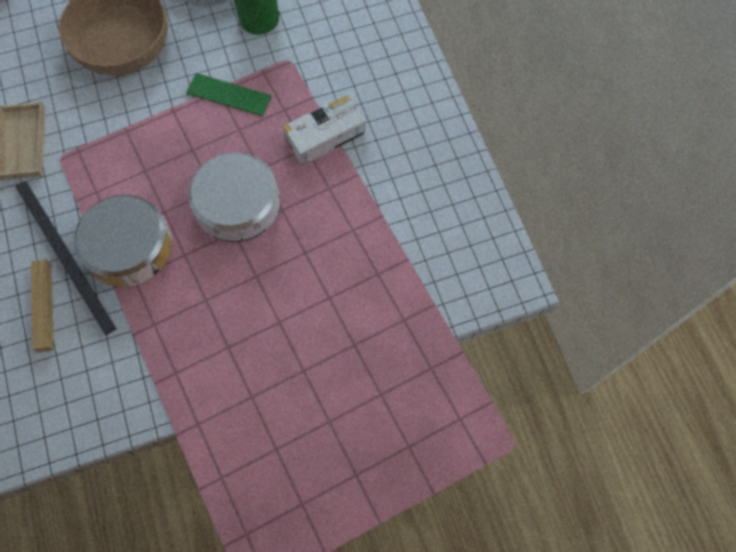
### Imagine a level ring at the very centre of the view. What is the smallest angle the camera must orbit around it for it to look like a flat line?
69°

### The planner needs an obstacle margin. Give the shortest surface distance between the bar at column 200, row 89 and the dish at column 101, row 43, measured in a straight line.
45 millimetres

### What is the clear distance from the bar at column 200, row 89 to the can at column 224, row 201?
63 millimetres

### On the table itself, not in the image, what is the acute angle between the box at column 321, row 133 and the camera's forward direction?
59°

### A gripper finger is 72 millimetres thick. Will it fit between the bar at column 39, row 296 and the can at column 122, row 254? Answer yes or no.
no

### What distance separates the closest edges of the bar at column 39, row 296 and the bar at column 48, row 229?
9 millimetres

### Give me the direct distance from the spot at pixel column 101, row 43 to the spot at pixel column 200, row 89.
129 millimetres

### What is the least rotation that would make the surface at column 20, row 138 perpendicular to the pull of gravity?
0°

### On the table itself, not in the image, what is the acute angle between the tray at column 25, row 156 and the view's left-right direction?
83°

